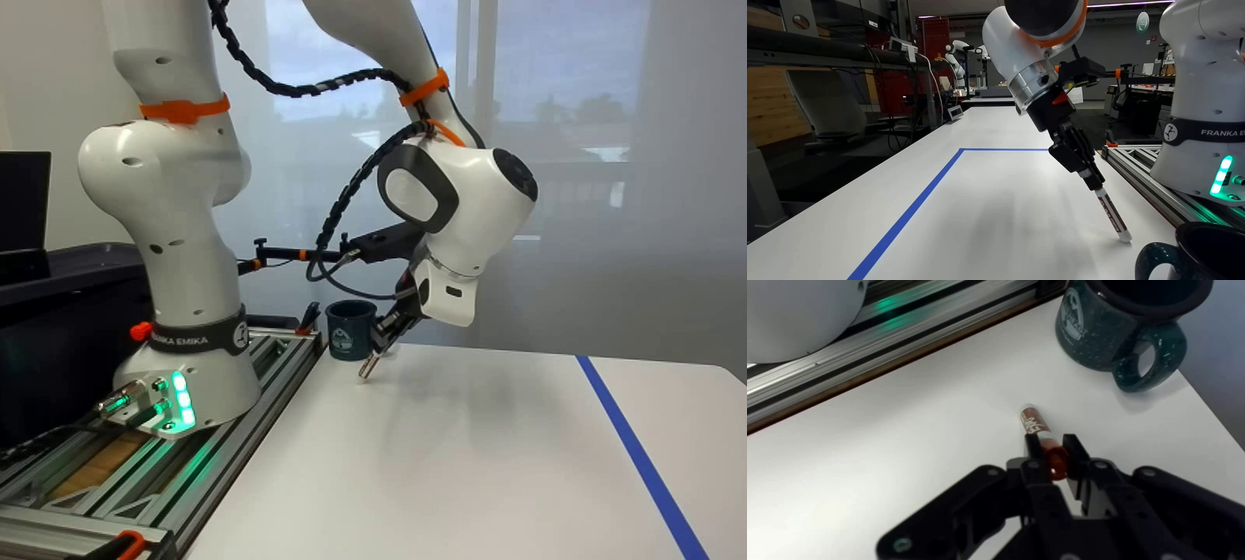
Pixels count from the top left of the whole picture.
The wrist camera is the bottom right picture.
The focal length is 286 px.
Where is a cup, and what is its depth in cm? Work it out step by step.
Pixel: (1103, 338)
Opposite edges: (1056, 336), (1185, 336)
Apparent span = 1185 − 1056 = 129 px
Actual span ≈ 11.2 cm
Distance from the camera = focal length × actual span ÷ apparent span = 286 × 11.2 ÷ 129 = 24.8 cm
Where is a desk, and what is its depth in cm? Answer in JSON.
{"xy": [964, 392], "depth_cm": 27.1}
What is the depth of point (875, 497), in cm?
23.8
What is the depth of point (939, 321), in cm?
26.0
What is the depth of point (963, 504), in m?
0.10
